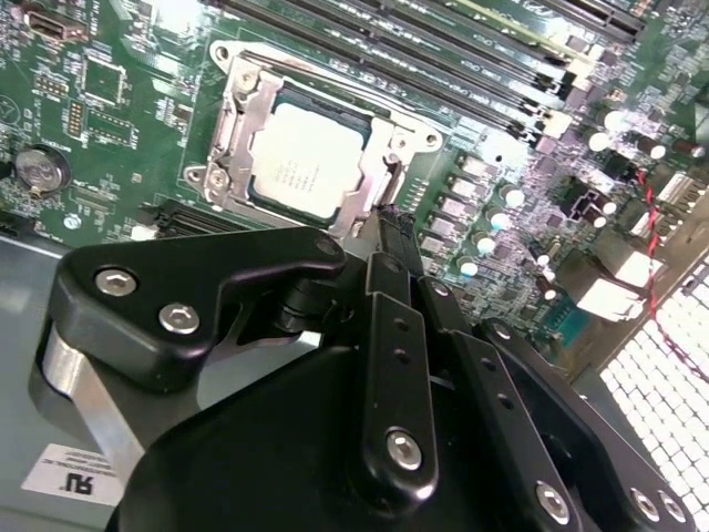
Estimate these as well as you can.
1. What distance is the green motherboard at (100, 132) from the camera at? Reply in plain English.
The distance between the lens and the green motherboard at (100, 132) is 19.5 cm.
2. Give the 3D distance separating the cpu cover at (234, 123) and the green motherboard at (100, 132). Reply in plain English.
Measured in 3D, the distance from the cpu cover at (234, 123) to the green motherboard at (100, 132) is 6.4 cm.
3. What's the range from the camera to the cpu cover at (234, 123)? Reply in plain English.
The cpu cover at (234, 123) has a depth from the camera of 18.5 cm.
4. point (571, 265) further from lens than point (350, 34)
Yes.
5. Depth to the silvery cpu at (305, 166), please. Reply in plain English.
The silvery cpu at (305, 166) appears at a camera distance of 19.2 cm.
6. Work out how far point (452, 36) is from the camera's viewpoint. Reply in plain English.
Point (452, 36) appears at a camera distance of 17.0 cm.
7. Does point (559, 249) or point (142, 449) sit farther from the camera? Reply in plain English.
Depth comparison of point (559, 249) and point (142, 449): the farther is point (559, 249).
